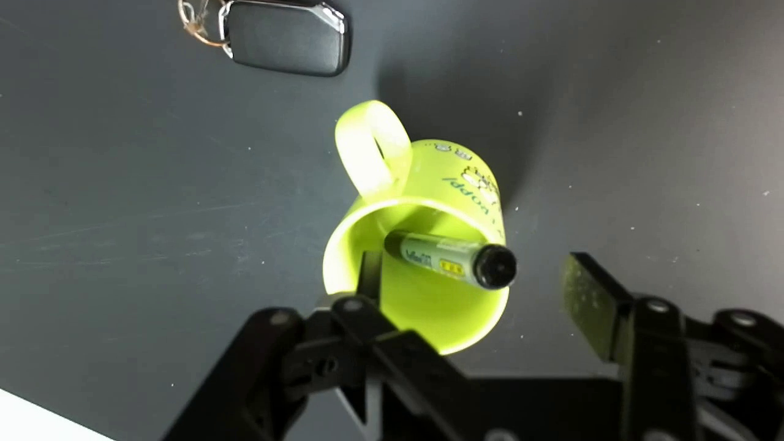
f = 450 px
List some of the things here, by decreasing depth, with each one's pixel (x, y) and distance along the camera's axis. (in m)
1. black car key fob: [272, 35], 0.250 m
2. yellow-green mug: [440, 187], 0.198 m

